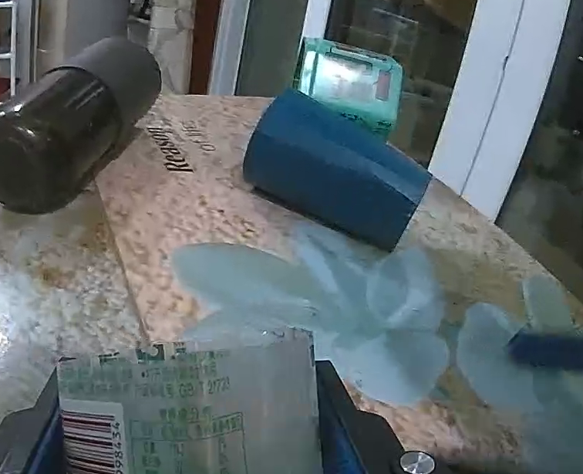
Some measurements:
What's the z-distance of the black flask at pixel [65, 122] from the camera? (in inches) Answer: Approx. 9.7 in.
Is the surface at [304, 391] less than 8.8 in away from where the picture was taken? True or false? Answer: True.
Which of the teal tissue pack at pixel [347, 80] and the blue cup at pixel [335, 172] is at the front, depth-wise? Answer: The blue cup.
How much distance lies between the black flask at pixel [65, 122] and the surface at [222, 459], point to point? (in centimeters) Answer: Approx. 23.2 cm.
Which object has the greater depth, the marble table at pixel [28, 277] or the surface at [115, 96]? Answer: The surface at [115, 96].
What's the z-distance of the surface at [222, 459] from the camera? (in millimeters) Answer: Approx. 77 mm.
